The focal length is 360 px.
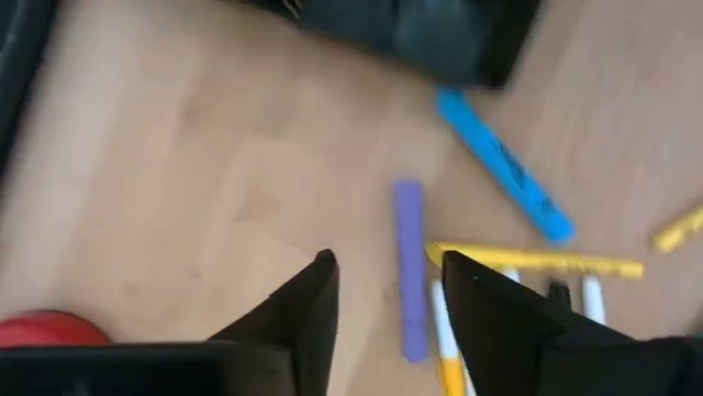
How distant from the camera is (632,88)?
232 mm

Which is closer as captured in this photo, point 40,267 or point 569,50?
point 569,50

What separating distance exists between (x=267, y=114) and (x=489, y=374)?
224mm

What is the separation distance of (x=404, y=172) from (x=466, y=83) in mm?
71

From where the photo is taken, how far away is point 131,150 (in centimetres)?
26.6

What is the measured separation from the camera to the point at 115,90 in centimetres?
26.6

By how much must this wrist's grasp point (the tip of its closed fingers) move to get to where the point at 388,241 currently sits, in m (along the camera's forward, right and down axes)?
(0.138, 0.013, 0.009)

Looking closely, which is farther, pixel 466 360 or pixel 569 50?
pixel 569 50

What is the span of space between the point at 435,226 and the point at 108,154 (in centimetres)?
24.9

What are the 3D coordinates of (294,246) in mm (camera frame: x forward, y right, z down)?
(254, -43, 32)

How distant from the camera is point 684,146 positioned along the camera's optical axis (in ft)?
0.752

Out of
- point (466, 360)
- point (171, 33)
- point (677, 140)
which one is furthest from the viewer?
point (171, 33)

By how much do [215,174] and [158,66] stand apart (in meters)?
0.092

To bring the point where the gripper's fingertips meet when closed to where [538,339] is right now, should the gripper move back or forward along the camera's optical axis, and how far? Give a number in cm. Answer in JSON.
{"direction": "back", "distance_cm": 5.1}

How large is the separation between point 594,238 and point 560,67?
116 mm

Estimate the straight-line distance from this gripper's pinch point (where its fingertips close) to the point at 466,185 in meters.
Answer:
0.152

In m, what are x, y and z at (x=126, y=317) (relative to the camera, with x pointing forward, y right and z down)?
(0.268, -0.173, 0.088)

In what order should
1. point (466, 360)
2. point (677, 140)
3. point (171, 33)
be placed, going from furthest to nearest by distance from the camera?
point (171, 33) → point (677, 140) → point (466, 360)

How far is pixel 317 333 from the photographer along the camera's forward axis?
7.6 centimetres

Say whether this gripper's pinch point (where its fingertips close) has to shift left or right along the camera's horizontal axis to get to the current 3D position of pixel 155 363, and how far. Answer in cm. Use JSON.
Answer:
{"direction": "left", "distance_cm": 3.0}

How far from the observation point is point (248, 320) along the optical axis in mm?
66

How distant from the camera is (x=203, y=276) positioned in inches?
10.28

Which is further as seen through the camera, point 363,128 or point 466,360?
point 363,128

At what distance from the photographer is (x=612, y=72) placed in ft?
0.764

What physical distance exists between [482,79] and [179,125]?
212 millimetres

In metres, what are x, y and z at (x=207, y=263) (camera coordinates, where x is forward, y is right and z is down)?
(0.261, -0.108, 0.045)

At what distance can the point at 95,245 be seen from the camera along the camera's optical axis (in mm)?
269
